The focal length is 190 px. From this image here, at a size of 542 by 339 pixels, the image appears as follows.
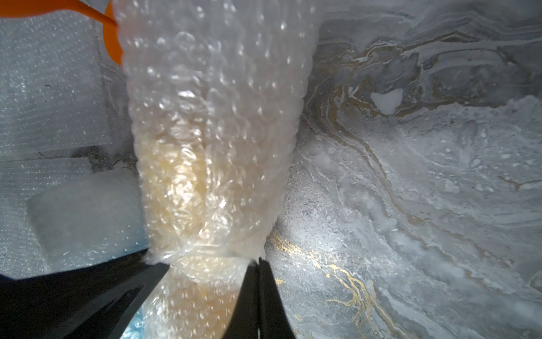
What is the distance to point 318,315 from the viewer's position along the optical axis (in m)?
0.191

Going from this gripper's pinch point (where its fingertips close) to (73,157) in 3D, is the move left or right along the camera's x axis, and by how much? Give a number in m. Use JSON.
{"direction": "left", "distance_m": 0.283}

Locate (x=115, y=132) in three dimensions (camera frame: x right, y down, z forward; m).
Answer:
(-0.194, -0.042, 0.247)

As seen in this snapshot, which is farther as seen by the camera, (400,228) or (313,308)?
(313,308)

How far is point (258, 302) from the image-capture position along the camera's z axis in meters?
0.068

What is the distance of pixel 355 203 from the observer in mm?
168

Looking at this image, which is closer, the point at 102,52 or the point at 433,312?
the point at 433,312

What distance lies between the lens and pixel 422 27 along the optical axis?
0.453 ft

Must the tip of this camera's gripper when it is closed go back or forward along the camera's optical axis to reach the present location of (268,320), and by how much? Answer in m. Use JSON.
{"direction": "back", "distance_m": 0.035}

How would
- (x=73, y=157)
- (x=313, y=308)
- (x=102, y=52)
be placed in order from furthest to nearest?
(x=73, y=157) → (x=102, y=52) → (x=313, y=308)

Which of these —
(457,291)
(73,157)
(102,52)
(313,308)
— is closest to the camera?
(457,291)

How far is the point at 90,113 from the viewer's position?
0.256m

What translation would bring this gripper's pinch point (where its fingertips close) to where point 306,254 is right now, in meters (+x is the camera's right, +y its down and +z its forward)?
(0.040, 0.029, 0.092)

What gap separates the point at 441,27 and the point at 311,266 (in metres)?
0.207

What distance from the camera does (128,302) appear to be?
120mm

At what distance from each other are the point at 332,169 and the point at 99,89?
30.0 centimetres

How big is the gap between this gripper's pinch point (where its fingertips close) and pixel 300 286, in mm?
122

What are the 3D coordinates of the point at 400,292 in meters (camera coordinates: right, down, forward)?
(0.119, 0.102, 0.165)

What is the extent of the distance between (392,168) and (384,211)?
3.5 centimetres

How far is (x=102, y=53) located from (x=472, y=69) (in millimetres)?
370

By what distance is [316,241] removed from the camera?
182 millimetres

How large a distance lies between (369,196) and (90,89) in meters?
0.352

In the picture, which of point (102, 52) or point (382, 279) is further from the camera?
point (102, 52)

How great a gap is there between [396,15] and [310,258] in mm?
202

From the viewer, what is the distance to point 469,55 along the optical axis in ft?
0.435

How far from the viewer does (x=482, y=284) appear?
147 mm

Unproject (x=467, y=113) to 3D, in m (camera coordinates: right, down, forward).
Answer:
(0.147, -0.036, 0.137)
